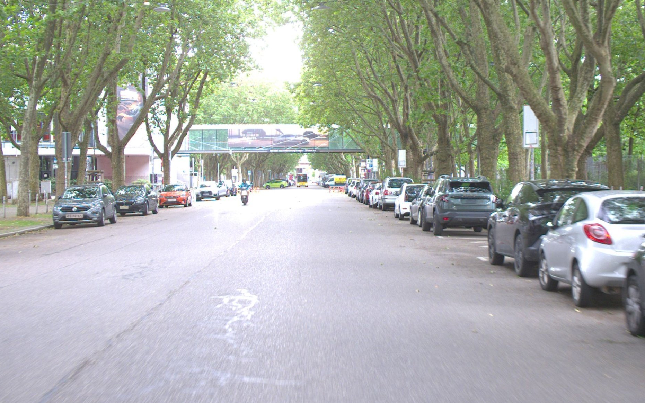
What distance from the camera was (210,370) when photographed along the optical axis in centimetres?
981

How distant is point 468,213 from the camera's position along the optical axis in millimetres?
32604

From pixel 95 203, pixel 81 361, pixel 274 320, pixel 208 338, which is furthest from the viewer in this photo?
pixel 95 203

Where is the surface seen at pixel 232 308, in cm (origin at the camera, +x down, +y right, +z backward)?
(130, -111, -1457)

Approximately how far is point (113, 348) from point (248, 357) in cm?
134

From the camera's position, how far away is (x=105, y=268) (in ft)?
69.6

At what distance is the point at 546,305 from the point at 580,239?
99cm

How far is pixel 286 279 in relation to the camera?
1896 cm

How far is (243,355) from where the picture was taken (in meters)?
10.6

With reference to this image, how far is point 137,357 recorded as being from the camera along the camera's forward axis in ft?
34.4

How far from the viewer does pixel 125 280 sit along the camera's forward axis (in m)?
18.5

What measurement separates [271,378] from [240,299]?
6248 millimetres

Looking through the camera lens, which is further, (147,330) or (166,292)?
(166,292)

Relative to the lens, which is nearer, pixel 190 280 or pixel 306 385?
pixel 306 385

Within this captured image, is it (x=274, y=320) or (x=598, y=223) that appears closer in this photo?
(x=274, y=320)

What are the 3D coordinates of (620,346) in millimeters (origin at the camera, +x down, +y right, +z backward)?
(1438, 2970, -11839)

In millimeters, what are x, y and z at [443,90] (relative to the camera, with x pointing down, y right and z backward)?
(-5251, 5762, -56337)

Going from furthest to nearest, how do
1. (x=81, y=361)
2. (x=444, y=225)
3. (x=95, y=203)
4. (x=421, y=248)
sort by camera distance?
(x=95, y=203), (x=444, y=225), (x=421, y=248), (x=81, y=361)

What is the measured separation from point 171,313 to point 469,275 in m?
7.91

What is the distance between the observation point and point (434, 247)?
28.2m

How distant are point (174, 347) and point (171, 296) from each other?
482 centimetres

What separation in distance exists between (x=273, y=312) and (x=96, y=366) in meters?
4.45

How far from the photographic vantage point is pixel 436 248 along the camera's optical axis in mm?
27857
